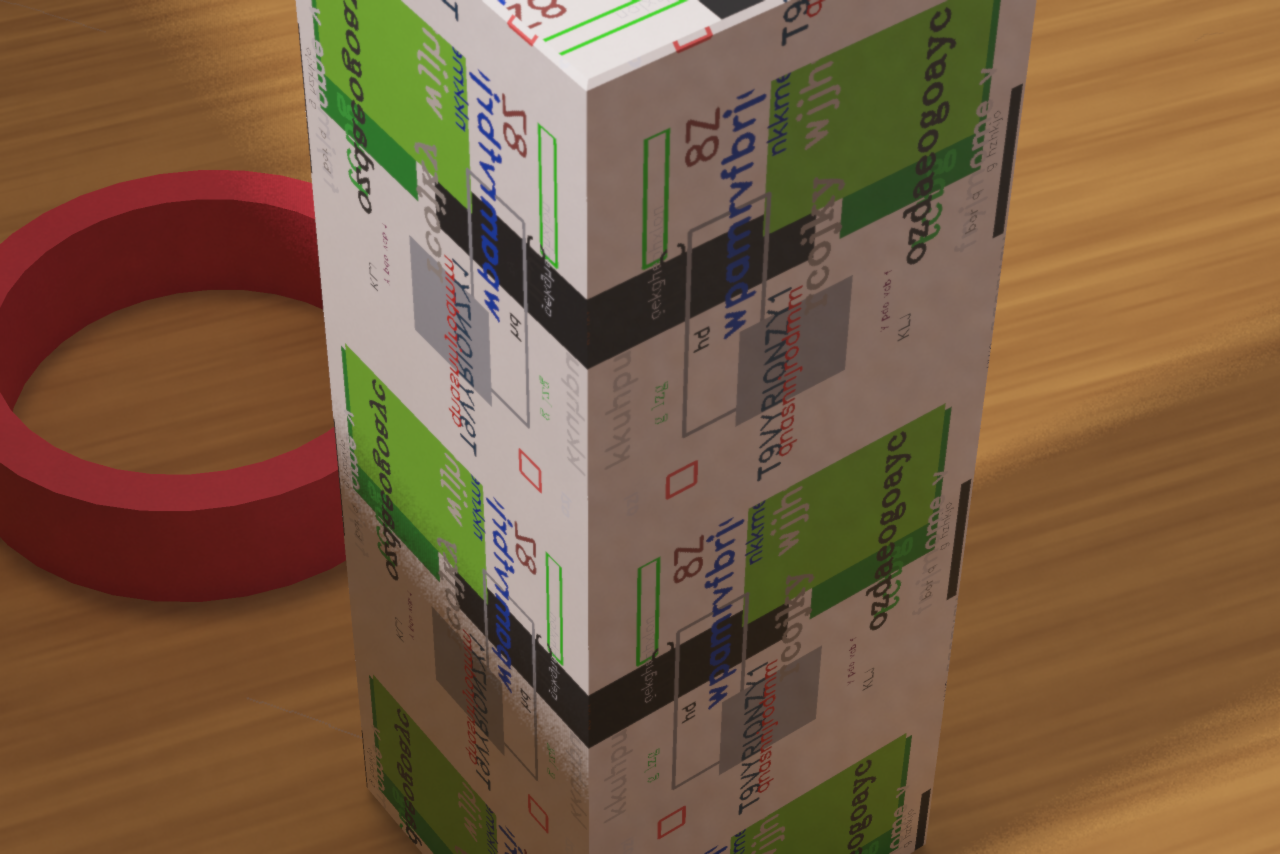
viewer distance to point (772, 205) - 35.7 centimeters.
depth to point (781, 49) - 34.0 centimeters.
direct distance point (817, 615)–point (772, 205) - 8.6 centimeters.
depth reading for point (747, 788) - 44.0 centimeters.
